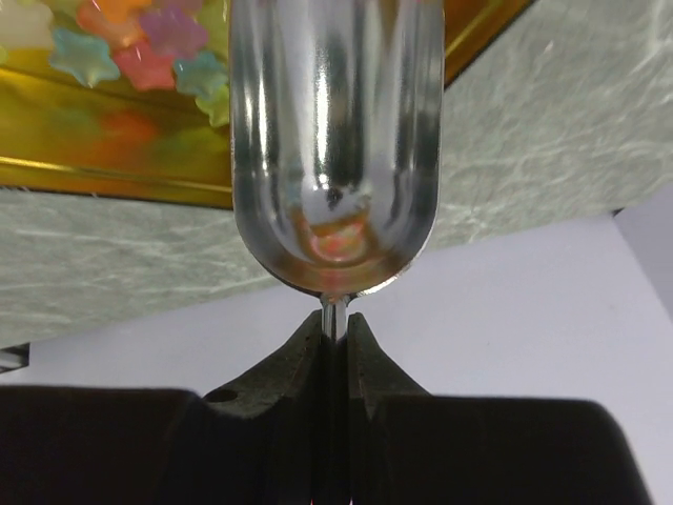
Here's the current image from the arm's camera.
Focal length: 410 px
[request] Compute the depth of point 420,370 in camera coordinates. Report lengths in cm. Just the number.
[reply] 44.2
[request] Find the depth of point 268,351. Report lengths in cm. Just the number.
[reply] 44.4
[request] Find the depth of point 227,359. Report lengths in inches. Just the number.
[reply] 17.3
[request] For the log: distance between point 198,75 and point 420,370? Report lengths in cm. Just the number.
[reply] 37.3
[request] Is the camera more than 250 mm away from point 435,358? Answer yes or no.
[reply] yes
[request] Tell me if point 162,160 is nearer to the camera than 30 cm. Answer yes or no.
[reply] yes
